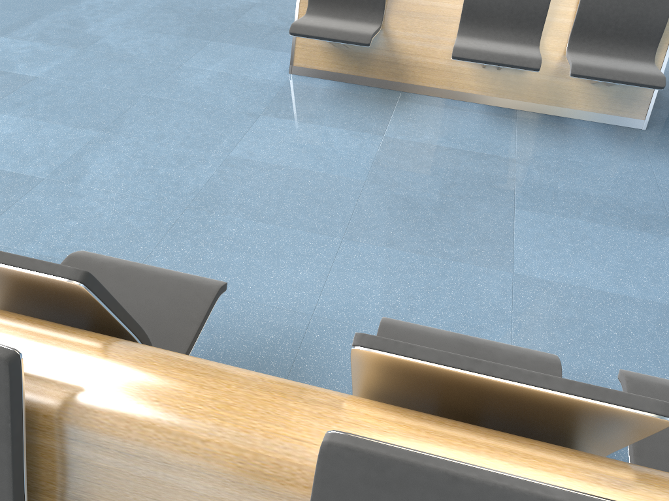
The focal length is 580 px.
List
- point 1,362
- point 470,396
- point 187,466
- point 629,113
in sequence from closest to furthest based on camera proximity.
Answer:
point 1,362
point 187,466
point 470,396
point 629,113

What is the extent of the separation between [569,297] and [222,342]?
1383 mm

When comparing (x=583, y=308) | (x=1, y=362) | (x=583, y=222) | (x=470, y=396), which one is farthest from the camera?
(x=583, y=222)

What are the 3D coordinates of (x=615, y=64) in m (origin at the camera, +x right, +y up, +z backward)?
(1.58, 1.04, -3.25)

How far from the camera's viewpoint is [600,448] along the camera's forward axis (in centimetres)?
106

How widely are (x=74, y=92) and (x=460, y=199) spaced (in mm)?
2397

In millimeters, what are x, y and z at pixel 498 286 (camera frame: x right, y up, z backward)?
(672, -146, -2369)

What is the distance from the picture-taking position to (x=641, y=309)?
231 centimetres

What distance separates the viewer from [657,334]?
2205 millimetres

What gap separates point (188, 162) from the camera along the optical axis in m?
2.97

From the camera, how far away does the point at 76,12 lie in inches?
181

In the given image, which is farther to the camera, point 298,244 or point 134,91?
point 134,91

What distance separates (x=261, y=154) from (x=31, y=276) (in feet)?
6.95

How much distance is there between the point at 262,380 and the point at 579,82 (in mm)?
3265

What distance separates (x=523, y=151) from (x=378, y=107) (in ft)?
2.98

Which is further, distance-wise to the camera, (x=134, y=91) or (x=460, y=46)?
(x=134, y=91)

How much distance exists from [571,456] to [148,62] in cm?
376

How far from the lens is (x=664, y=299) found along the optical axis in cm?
236

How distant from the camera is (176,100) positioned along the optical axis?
3.50 meters

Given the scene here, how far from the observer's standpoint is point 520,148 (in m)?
3.27

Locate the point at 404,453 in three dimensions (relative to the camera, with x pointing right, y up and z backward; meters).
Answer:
(0.09, -0.27, -0.77)

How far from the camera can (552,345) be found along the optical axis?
2.13 meters

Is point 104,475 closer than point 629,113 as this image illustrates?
Yes
